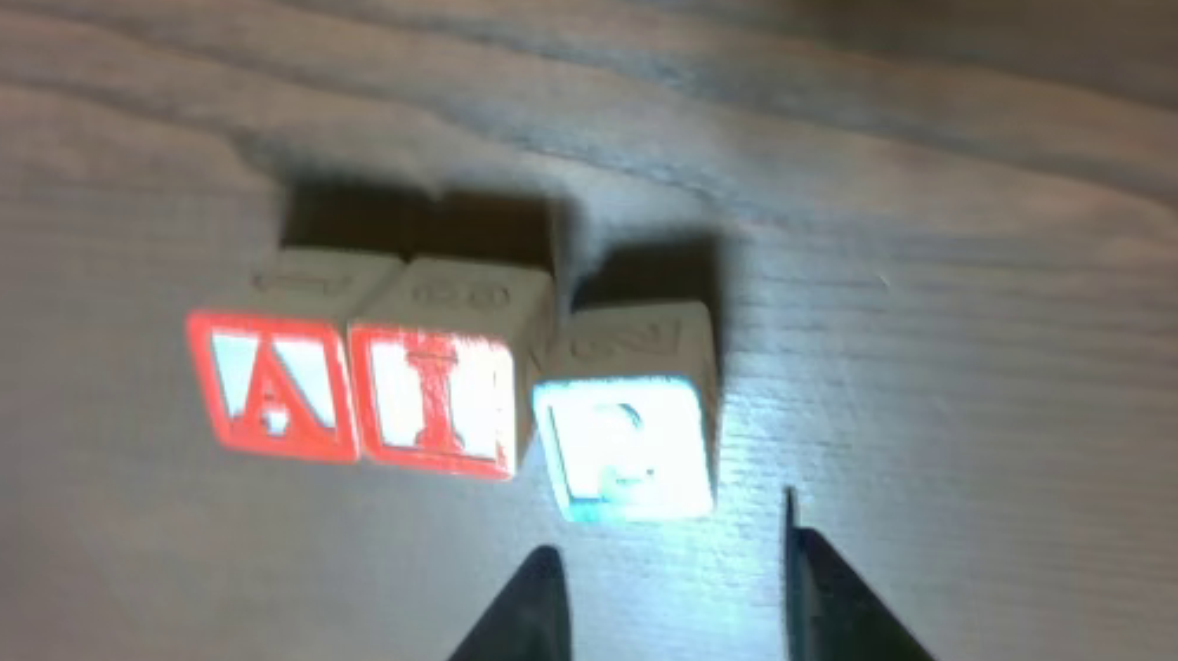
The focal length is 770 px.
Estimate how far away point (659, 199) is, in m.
0.145
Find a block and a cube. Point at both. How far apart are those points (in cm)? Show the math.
Block: pixel (267, 334), depth ≈ 13.4 cm
Cube: pixel (624, 395), depth ≈ 12.9 cm
Difference in the image plane ≈ 6.4 cm
Depth difference = 13.4 - 12.9 = 0.5 cm
Total distance = sqrt(difference in the image plane^2 + depth difference^2) = sqrt(6.4^2 + 0.5^2) = 6.4 cm
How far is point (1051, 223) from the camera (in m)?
0.138
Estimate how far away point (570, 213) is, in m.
0.149
